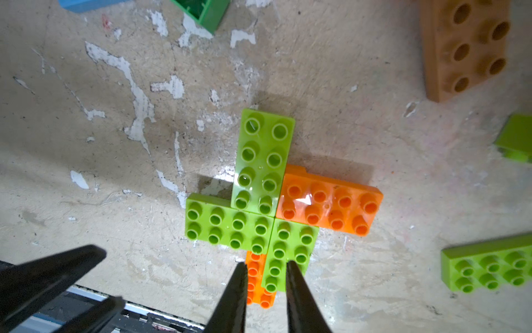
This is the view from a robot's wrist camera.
How far am I from the orange plate @ (320, 201), measured at the fingertips in cm? A rough figure will do. Don't use digits. five centimetres
How far am I from the lime green square brick @ (217, 224), measured at the fingertips in cm? A rough figure will do. Don't use digits. five centimetres
